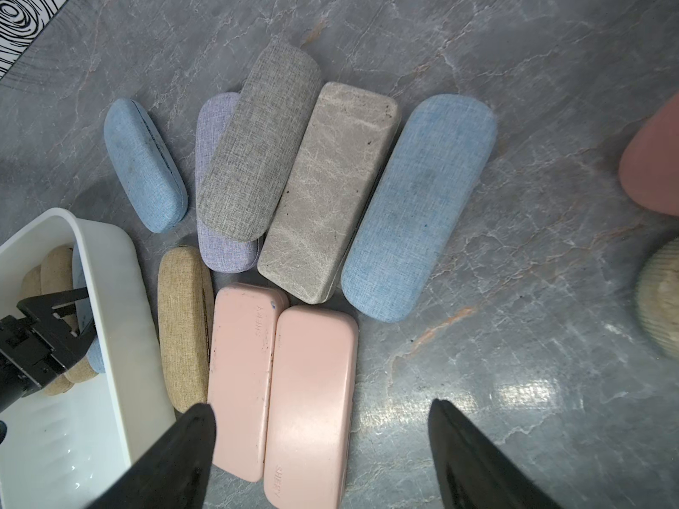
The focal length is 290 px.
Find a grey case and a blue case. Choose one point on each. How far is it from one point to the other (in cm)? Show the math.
Grey case: pixel (356, 117), depth ~ 21.7 cm
Blue case: pixel (438, 160), depth ~ 19.1 cm
Gap across the image ~ 6.4 cm
Depth gap = 21.7 - 19.1 = 2.6 cm
Total distance = sqrt(gap across the image**2 + depth gap**2) = sqrt(6.4**2 + 2.6**2) = 6.9 cm
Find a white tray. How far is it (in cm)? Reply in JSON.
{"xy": [79, 435], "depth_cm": 39.7}
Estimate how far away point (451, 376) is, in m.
0.22
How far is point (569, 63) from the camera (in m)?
0.20
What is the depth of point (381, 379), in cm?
24.4
